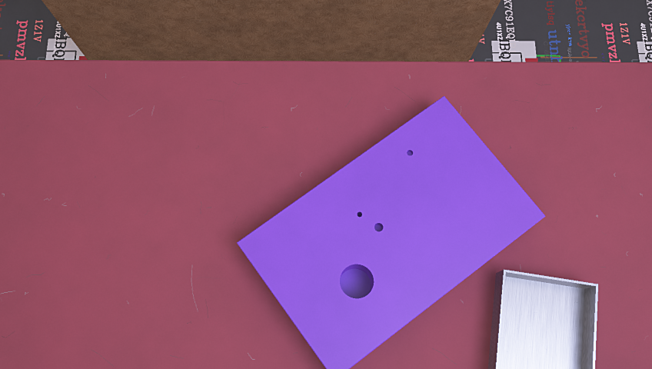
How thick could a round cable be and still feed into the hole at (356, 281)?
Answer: Around 26 mm
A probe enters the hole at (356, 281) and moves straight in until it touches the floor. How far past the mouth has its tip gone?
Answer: Around 26 mm
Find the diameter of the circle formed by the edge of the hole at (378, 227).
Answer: Around 7 mm
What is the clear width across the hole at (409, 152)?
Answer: Around 5 mm
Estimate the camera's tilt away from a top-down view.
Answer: Around 15 deg
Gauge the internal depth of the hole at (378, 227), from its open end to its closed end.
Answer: Around 9 mm
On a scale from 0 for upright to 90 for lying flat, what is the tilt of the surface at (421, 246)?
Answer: Around 90 deg
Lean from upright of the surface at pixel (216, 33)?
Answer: Around 0 deg
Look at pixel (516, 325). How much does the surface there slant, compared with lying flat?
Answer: Around 0 deg
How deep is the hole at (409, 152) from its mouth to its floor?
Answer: Around 5 mm
